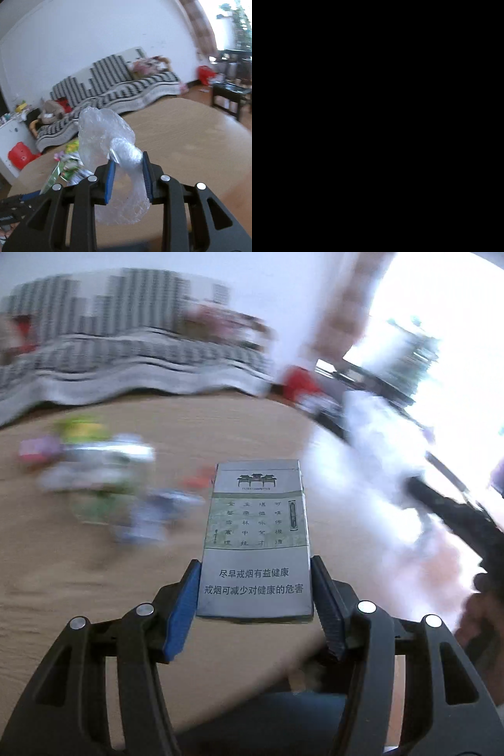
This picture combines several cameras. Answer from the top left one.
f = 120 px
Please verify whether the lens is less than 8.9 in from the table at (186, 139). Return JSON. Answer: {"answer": false}
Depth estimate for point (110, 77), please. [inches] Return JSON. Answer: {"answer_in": 57.1}
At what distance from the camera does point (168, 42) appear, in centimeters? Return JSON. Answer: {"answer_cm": 152.5}
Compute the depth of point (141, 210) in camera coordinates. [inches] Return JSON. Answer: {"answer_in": 4.1}
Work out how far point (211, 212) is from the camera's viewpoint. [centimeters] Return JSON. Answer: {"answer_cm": 4.3}
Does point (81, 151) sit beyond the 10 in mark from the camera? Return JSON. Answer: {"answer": false}
